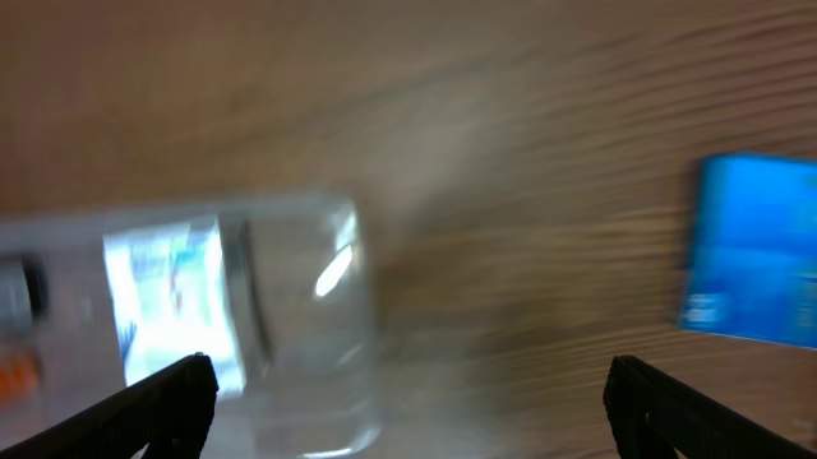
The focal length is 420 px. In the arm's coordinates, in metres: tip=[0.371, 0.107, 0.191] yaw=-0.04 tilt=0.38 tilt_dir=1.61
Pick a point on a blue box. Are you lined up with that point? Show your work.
Blue box: at (749, 298)
Going straight down, the gripper lands at: (414, 262)
Gap right in the picture ≈ 0.208 m
Gap up in the picture ≈ -0.016 m
Picture right, in the arm's axes = (cos(yaw), sin(yaw)) = (cos(-0.04), sin(-0.04)) = (0.999, -0.040)
Picture up, in the arm's axes = (-sin(yaw), cos(yaw)) = (0.040, 0.999)
Move = gap right × picture right + gap up × picture up = 0.208 × (0.999, -0.040) + (-0.016) × (0.040, 0.999) = (0.207, -0.024) m
Goal = tip + move = (0.371, 0.107) + (0.207, -0.024) = (0.578, 0.083) m
Distance to move = √(0.207² + (-0.024)²) = 0.208 m
Lined up (within 0.02 m)? 0.208 ≥ 0.02, so no
